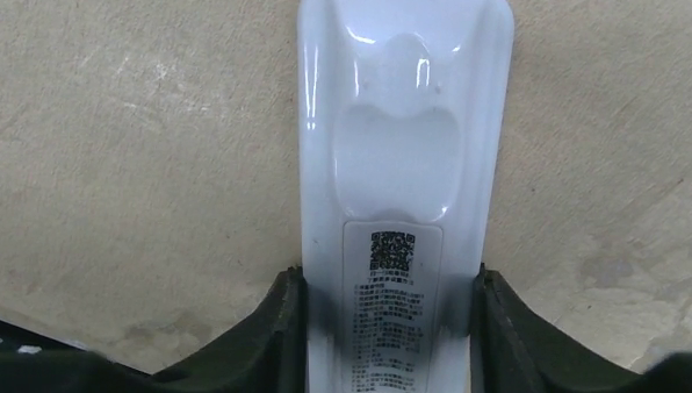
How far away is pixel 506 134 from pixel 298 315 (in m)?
0.072

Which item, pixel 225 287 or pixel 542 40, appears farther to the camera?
pixel 225 287

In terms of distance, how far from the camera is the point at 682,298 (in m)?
0.146

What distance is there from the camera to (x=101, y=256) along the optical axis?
162 millimetres

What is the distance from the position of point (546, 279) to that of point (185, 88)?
11.7 cm

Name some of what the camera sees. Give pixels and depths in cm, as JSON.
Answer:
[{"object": "remote control", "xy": [402, 134], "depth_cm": 11.1}]

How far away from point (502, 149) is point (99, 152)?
11.2 cm

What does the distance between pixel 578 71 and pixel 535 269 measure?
59 mm

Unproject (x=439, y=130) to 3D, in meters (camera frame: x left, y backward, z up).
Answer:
(-0.021, -0.110, 0.014)

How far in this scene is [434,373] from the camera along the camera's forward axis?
5.45 inches

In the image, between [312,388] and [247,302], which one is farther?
[247,302]

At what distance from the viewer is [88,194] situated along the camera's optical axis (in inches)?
6.07

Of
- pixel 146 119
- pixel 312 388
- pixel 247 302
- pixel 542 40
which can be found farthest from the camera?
pixel 247 302

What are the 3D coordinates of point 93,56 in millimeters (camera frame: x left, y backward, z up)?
(65, -137, 36)

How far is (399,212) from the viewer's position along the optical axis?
118mm

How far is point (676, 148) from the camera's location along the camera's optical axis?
0.419 ft

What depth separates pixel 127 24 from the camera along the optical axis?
13.3 cm

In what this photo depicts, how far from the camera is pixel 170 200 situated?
0.152m
